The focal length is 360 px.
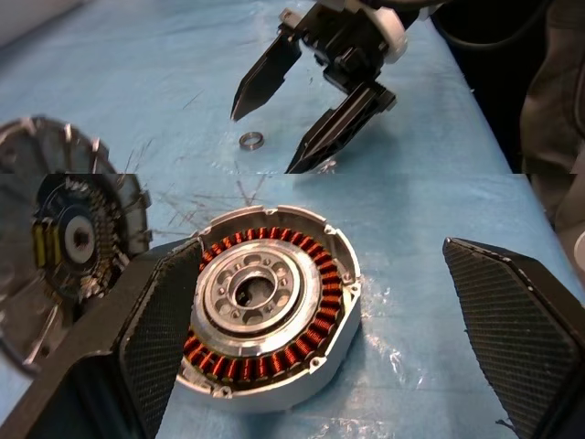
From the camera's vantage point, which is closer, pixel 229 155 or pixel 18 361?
pixel 18 361

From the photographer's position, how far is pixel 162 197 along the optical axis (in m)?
0.257

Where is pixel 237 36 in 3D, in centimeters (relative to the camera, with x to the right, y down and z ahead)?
(-7.1, -22.8, 43.5)

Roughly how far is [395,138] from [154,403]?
0.234 metres

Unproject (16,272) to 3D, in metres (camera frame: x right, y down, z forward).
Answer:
(-0.070, 0.012, 0.089)

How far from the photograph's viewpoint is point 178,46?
1.449 feet

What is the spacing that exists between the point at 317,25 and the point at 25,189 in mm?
199

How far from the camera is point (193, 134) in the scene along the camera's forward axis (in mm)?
305

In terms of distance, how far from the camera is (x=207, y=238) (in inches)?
7.32

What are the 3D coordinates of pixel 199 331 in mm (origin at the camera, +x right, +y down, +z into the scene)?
(-40, 46, 152)

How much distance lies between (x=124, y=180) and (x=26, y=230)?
5.6 cm

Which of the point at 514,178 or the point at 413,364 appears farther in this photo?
the point at 514,178

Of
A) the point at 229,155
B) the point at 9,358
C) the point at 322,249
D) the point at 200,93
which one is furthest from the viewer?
the point at 200,93

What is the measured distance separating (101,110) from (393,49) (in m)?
0.292

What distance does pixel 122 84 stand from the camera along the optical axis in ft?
1.287

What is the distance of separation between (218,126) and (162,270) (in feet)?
0.822

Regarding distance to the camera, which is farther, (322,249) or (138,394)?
(322,249)

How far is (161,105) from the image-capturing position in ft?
1.139

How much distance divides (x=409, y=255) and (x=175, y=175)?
179 mm

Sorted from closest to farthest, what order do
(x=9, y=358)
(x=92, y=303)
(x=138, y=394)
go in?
(x=138, y=394) < (x=9, y=358) < (x=92, y=303)

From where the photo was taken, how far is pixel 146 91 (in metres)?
0.372

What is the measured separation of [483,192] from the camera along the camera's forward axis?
214 millimetres

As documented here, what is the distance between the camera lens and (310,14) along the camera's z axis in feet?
0.770
